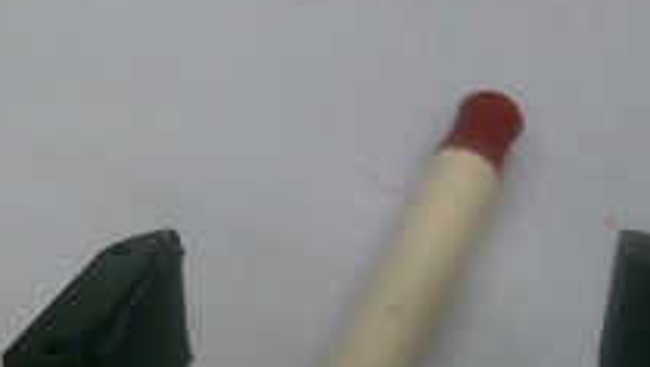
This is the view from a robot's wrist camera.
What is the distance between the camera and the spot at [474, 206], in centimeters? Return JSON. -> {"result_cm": 20.6}
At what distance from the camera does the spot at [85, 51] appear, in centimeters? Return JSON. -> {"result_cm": 25.5}
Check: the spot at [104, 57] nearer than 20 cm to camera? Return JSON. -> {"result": false}
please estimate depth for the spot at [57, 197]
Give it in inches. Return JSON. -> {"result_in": 8.5}
